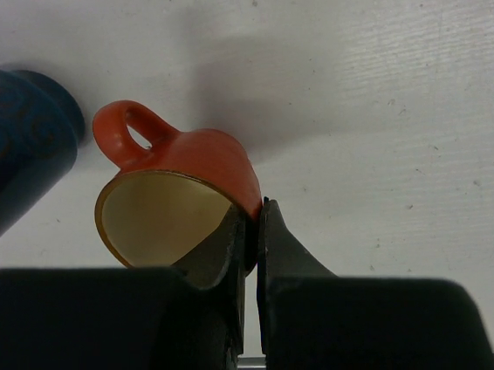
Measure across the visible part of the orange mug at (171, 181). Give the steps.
Actual size ≈ 5.9 cm
Opposite edges: (108, 183), (258, 180)
Size in pixels = √((258 - 108)² + (183 - 180)²) = 150 px
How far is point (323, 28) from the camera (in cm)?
14.8
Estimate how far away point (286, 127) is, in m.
0.177
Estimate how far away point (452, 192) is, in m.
0.188
